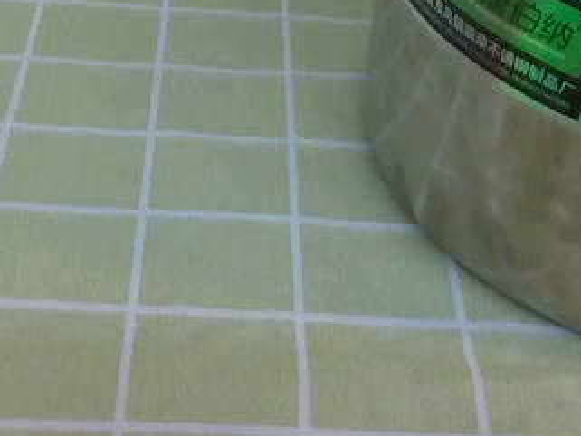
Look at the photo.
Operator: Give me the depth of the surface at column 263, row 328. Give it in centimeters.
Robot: 32.3 cm
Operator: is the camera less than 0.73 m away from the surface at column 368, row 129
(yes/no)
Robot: yes
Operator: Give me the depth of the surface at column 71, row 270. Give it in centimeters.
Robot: 33.3 cm
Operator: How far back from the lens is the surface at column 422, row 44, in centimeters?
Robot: 32.3 cm
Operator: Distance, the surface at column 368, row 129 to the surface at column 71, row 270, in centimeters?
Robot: 12.2 cm
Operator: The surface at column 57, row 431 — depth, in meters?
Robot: 0.289 m
